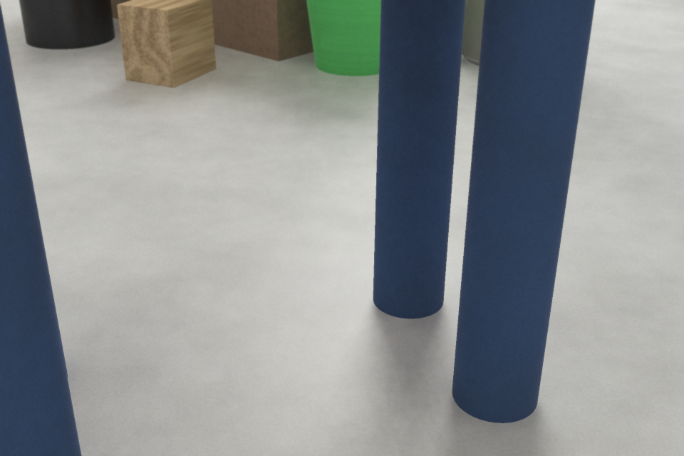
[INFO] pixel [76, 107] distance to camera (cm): 53.0
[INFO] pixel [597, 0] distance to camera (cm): 85.1
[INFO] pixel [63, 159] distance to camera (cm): 45.0
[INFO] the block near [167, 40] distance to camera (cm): 55.5
